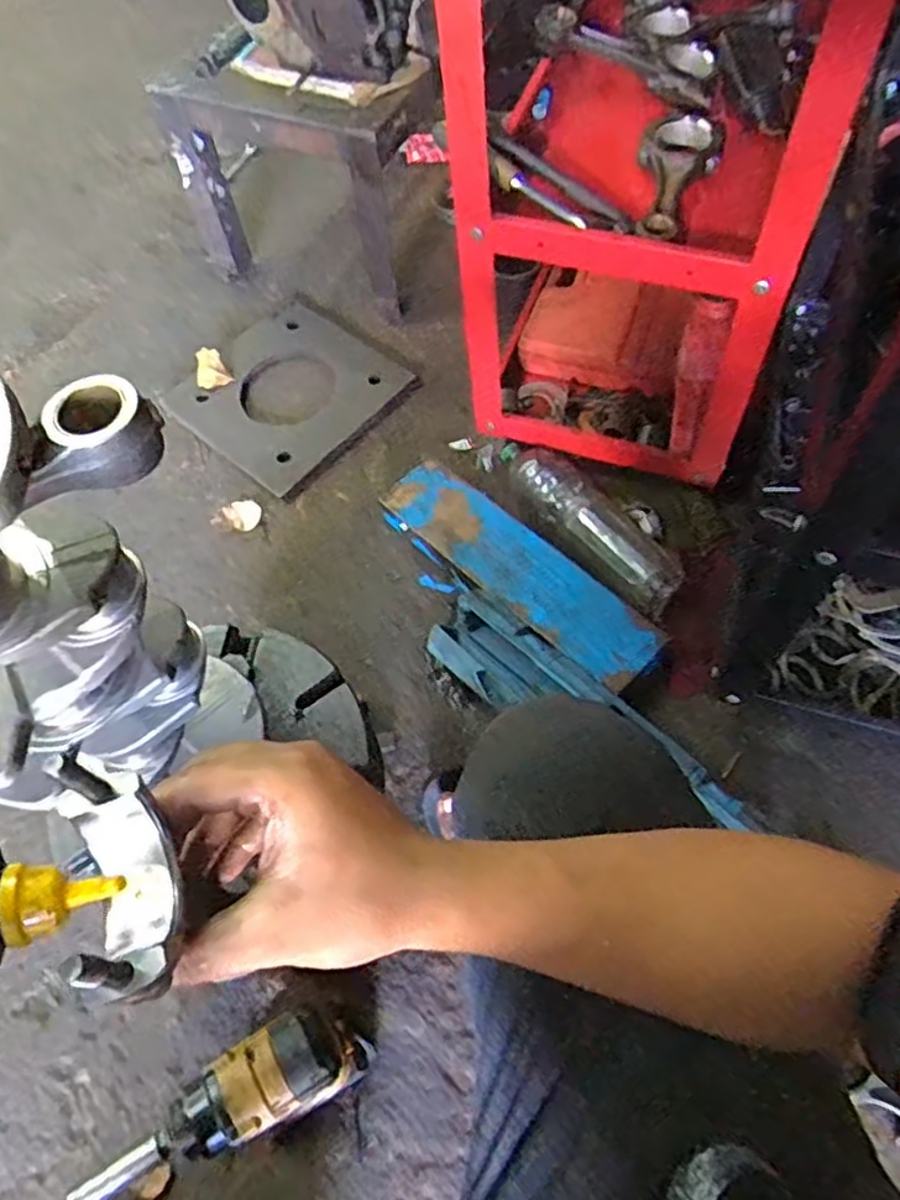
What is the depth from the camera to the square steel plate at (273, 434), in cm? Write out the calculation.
Edge pixels: (162, 405), (416, 377)
Actual size across the view ~ 41.0 cm
Size in pixels = sqrt((416 - 162)**2 + (405 - 377)**2) = 256 px
Focal length ~ 750 px
Distance = focal length * actual size / size in pixels = 750 * 41.0 / 256 = 120.1 cm
